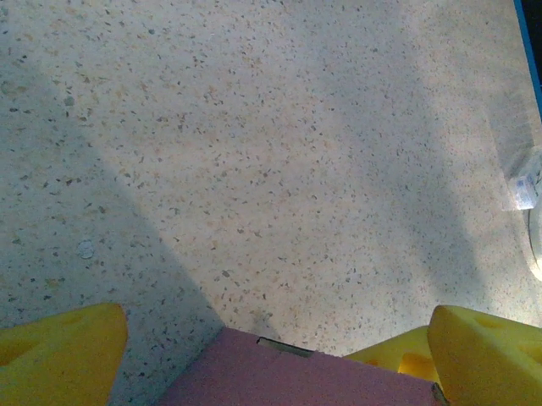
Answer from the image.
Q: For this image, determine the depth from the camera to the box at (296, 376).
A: That's 117 mm.
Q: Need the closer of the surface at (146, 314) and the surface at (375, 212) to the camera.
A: Pretty sure it's the surface at (146, 314).
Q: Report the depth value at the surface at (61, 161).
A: Its depth is about 151 mm.
